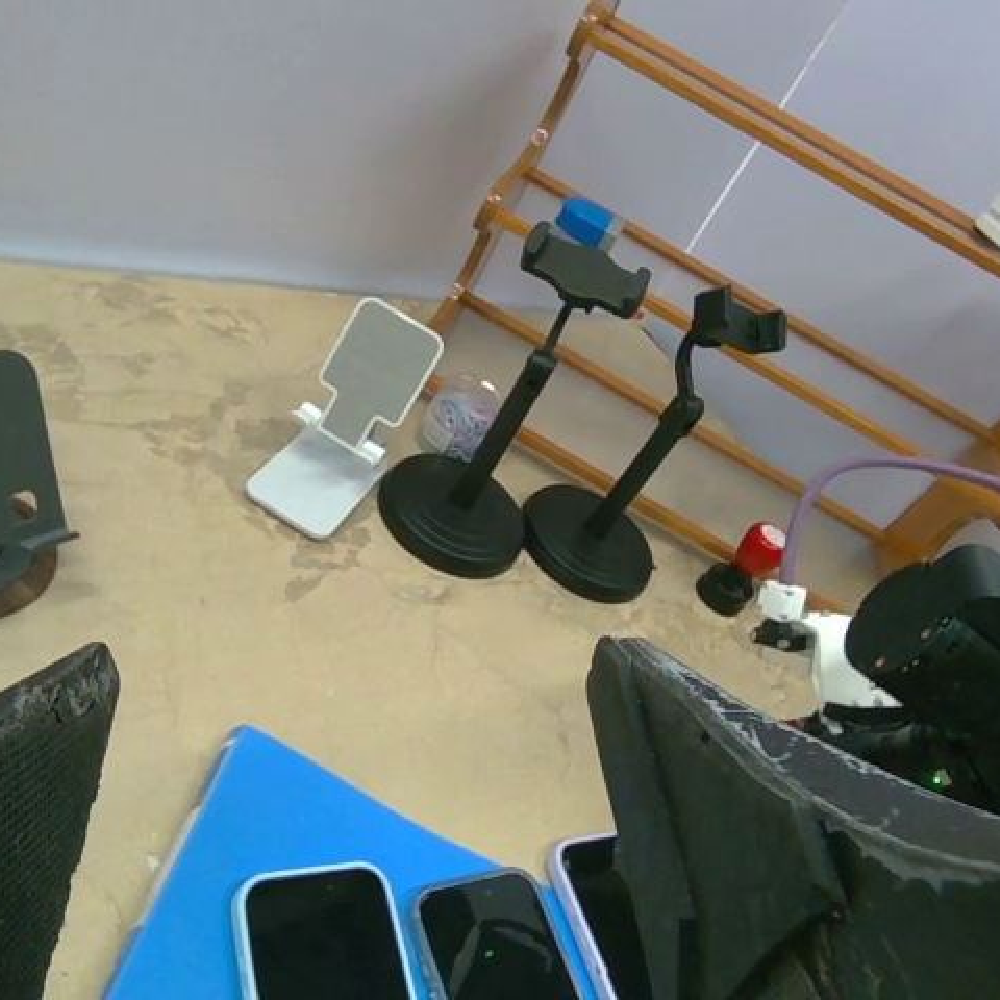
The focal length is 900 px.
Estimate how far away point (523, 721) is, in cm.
55.4
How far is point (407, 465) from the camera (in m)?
0.662
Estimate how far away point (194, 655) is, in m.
0.493
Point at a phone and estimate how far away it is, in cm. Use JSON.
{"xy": [315, 915], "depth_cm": 39.4}
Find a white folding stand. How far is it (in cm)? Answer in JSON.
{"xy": [321, 473], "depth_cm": 62.7}
